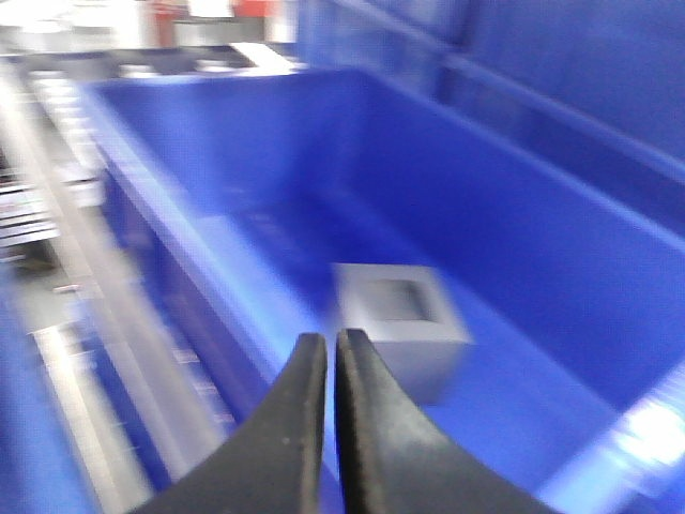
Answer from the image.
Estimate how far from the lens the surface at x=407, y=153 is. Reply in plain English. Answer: Along the camera's viewing axis, the surface at x=407, y=153 is 0.621 meters out.
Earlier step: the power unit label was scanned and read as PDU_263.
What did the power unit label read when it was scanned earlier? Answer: PDU_263
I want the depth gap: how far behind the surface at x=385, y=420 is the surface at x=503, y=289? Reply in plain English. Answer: Along the optical axis, the surface at x=503, y=289 lies beyond the surface at x=385, y=420 by 0.475 meters.
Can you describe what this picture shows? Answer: A dark two-fingered gripper points into a blue bin holding a pale gray boxy object, with metal rails to the left and more blue surfaces around it.
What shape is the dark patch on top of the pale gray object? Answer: roughly square
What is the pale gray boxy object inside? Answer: a blue bin
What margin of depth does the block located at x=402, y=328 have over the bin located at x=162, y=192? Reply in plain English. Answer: The range offset of the block located at x=402, y=328 beyond the bin located at x=162, y=192 is 0.054 meters.
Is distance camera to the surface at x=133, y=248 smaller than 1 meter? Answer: yep
